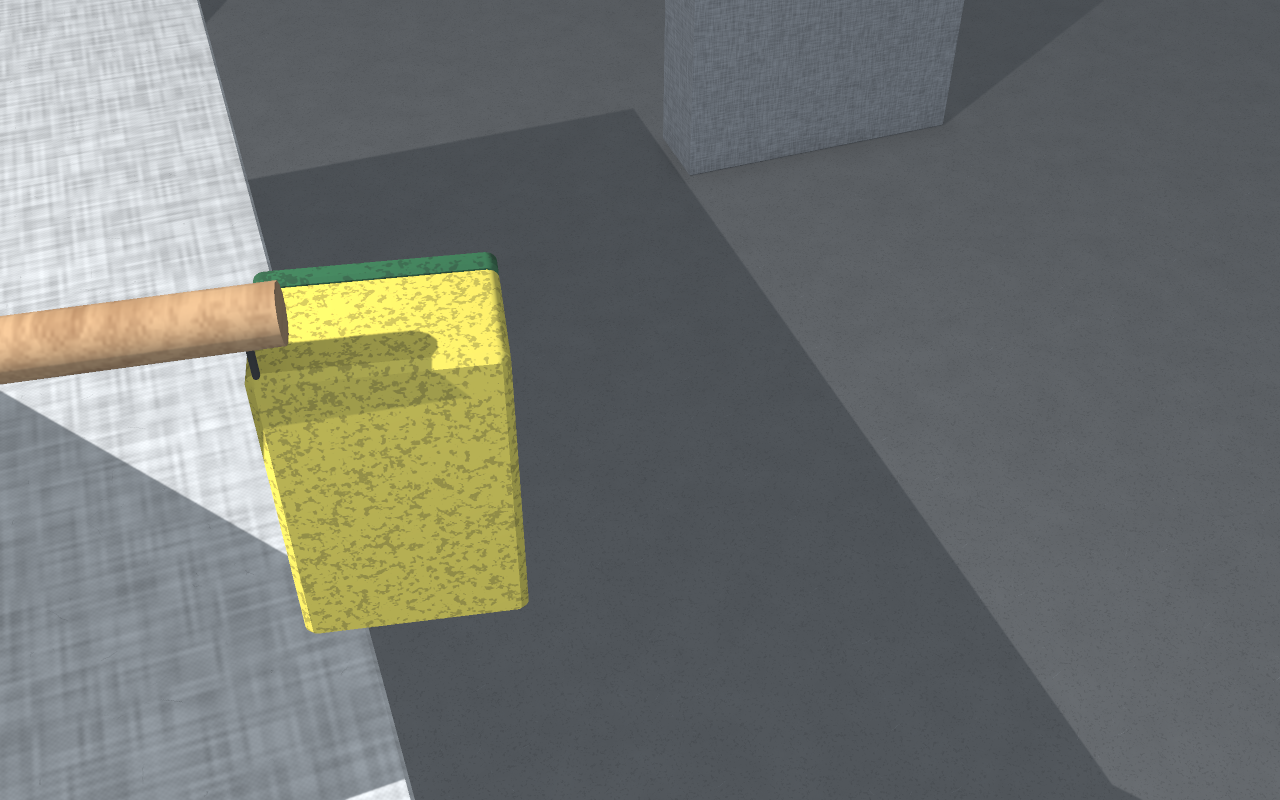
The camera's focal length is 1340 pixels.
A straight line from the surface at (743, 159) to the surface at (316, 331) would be 7.1 feet long.
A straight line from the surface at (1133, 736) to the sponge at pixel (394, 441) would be 4.6 feet long.
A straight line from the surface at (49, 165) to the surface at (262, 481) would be 1.3 feet long.
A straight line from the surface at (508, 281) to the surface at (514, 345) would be 0.5 feet long.
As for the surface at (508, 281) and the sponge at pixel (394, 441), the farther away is the surface at (508, 281).
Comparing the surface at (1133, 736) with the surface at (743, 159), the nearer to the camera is the surface at (1133, 736).
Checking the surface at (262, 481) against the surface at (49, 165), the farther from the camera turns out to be the surface at (49, 165).
